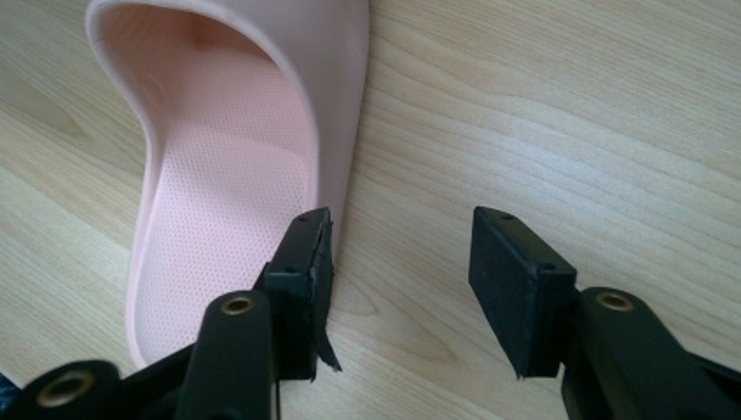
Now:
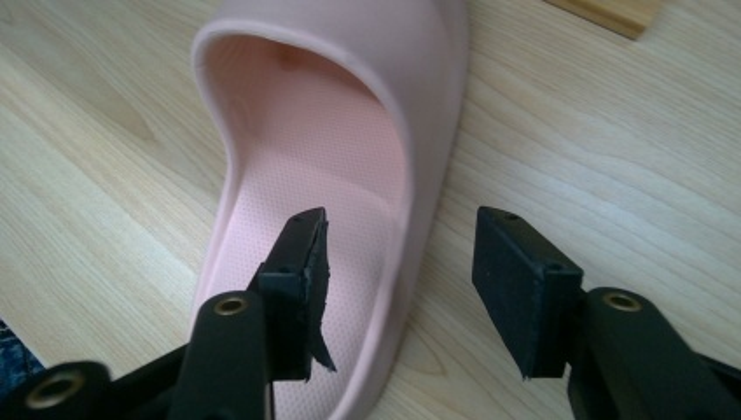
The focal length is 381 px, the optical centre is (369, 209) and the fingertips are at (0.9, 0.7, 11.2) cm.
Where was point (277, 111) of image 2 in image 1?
[192, 87]
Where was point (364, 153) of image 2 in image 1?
[277, 116]
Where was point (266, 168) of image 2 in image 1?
[186, 141]
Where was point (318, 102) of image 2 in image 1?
[232, 76]
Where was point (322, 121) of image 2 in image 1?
[237, 93]
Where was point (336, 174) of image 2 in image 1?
[253, 138]
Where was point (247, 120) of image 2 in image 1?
[162, 97]
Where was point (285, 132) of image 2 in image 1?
[203, 105]
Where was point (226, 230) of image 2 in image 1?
[152, 205]
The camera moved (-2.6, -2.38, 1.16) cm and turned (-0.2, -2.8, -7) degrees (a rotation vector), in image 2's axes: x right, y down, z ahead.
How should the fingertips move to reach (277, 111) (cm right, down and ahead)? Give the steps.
Match in image 1: (192, 87)
Lens distortion: small
With the camera's turn undone = (192, 87) rotated by (0.2, 2.8, 7) degrees = (230, 69)
Disparity in x = 230 - 277 = -47 px
Pixels from centre = 230 - 369 = -139 px
Depth = (focal length * move right - pixels from centre * move ahead) / disparity = (381 * (-2.6) - (-139) * 1.16) / (-47) = (-990.6 - (-161.24)) / (-47) = -829.36 / (-47) = 17.6 cm
Right of the camera = (x - centre x) * depth / focal length = (277 - 369) * 17.6 / 381 = -4.2 cm
Down from the camera = (y - centre y) * depth / focal length = (111 - 209) * 17.6 / 381 = -4.5 cm
Offset = (right, down, depth) - fingertips = (-4.2, -4.5, 17.6) - (0.9, 0.7, 11.2) = (-5.1, -5.2, 6.4) cm
Between the fingers? no
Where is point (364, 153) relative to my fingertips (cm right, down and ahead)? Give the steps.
Match in image 1: (277, 116)
Lens distortion: small
With the camera's turn undone = (277, 116) rotated by (0.2, 2.8, 7) degrees = (308, 106)
Disparity in x = 308 - 364 = -56 px
Pixels from centre = 308 - 369 = -61 px
Depth = (focal length * move right - pixels from centre * move ahead) / disparity = (381 * (-2.6) - (-61) * 1.16) / (-56) = (-990.6 - (-70.76)) / (-56) = -919.84 / (-56) = 16.4 cm
Right of the camera = (x - centre x) * depth / focal length = (364 - 369) * 16.4 / 381 = -0.2 cm
Down from the camera = (y - centre y) * depth / focal length = (153 - 209) * 16.4 / 381 = -2.4 cm
Offset = (right, down, depth) - fingertips = (-0.2, -2.4, 16.4) - (0.9, 0.7, 11.2) = (-1.1, -3.1, 5.2) cm
Between the fingers? no
